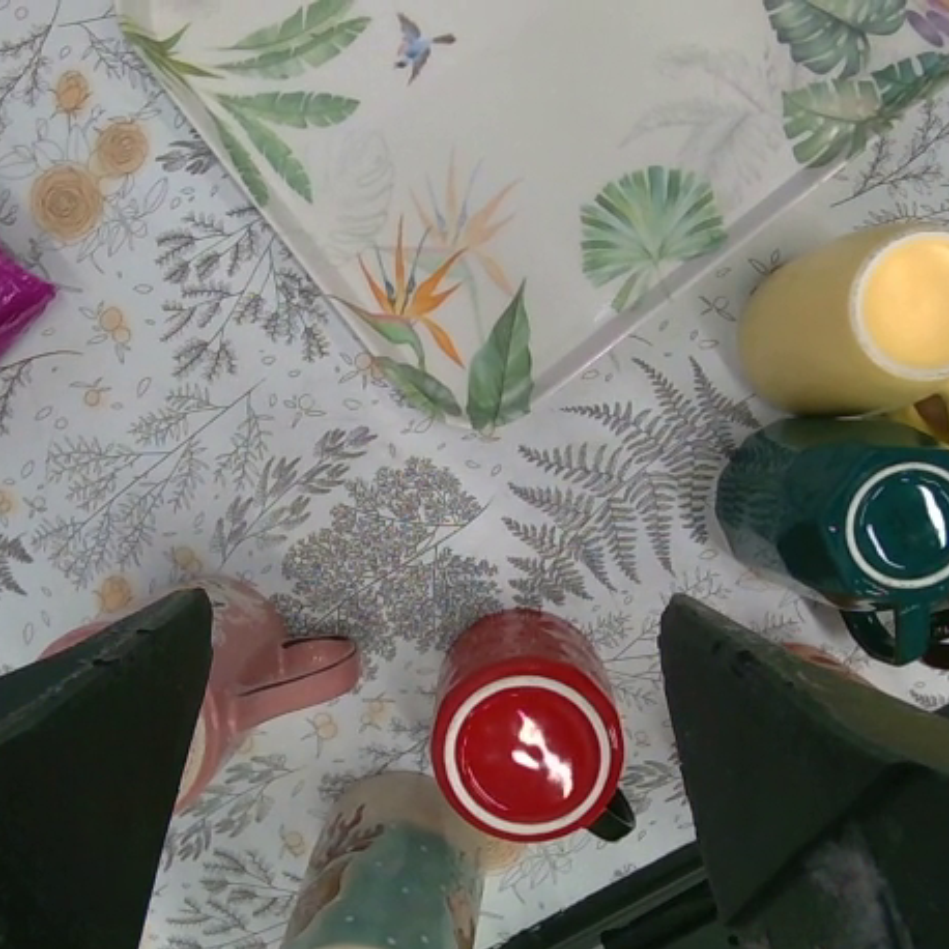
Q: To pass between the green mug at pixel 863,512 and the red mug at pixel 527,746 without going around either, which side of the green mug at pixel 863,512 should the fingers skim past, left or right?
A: left
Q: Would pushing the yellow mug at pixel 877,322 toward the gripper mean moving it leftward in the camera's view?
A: yes
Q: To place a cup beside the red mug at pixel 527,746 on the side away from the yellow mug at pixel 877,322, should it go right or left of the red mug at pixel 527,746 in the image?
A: left
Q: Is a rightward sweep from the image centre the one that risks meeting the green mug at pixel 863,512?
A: yes
